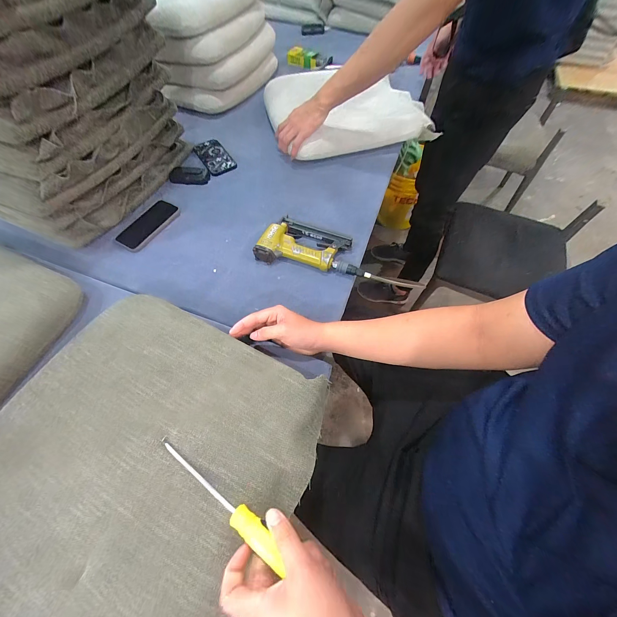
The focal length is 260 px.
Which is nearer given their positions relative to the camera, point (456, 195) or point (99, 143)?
point (99, 143)

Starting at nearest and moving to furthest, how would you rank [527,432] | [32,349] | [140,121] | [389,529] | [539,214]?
[527,432] < [389,529] < [32,349] < [140,121] < [539,214]

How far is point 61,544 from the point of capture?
0.32 m

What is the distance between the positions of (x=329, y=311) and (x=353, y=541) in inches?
16.07

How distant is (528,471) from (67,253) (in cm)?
94.4

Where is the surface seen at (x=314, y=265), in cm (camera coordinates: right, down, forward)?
(1.3, -9.6, 58.2)

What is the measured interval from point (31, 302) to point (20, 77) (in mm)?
369

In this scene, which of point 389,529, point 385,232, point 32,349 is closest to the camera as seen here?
point 389,529

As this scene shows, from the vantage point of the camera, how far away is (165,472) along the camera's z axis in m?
0.35

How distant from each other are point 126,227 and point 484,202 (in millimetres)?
2222

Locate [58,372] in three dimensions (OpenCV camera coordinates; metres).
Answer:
(-0.399, 0.101, 0.416)

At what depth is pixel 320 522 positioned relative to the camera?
0.49m

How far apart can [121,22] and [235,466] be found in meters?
0.88

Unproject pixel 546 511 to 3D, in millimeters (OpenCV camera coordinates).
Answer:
(202, 172, 221)

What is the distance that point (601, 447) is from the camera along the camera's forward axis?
0.20 m

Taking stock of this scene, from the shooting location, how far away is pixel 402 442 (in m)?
0.48

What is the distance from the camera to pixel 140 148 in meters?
0.66

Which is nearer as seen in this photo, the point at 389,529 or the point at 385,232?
the point at 389,529

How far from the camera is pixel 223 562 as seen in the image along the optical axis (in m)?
0.30

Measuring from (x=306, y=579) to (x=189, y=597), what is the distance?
152mm

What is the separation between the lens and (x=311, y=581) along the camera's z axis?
9.79 inches

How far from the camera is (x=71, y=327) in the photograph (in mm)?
527

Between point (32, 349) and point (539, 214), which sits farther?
point (539, 214)
